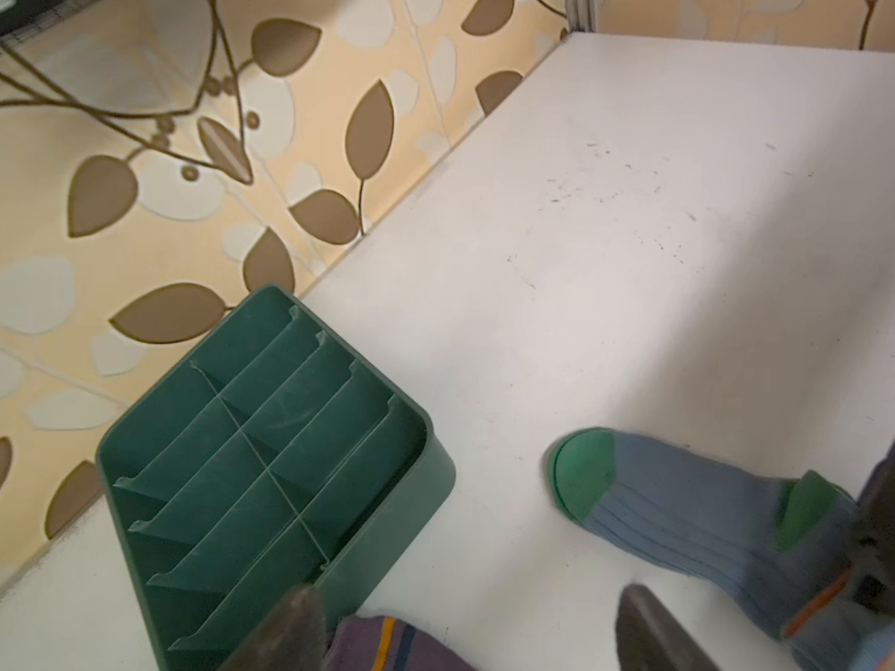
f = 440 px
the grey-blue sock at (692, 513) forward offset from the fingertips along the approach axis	17 cm
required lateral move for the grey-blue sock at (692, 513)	right
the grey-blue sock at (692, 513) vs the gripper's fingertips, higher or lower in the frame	higher
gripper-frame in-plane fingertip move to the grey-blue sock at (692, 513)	right 16 cm, down 14 cm
